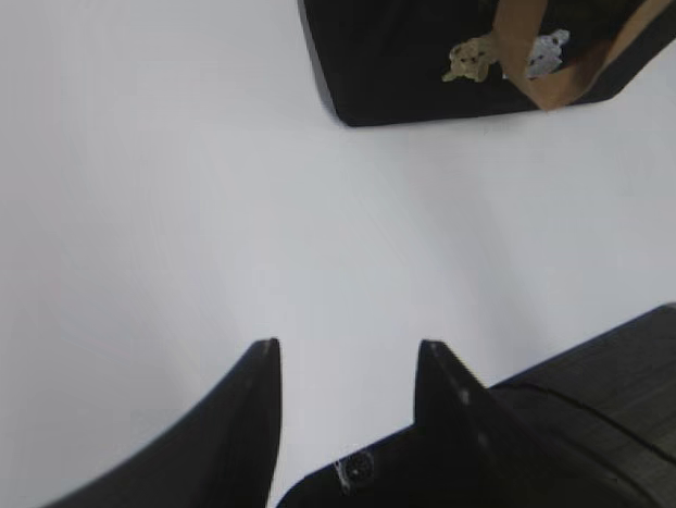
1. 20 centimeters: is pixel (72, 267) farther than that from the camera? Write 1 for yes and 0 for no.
1
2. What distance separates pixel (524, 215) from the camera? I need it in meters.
about 0.399 meters
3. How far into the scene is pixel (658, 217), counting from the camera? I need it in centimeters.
about 42.6 centimeters
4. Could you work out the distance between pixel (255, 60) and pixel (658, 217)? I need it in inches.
about 13.1 inches
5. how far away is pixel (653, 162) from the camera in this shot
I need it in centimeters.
about 44.0 centimeters
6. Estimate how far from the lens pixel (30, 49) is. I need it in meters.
about 0.341 meters
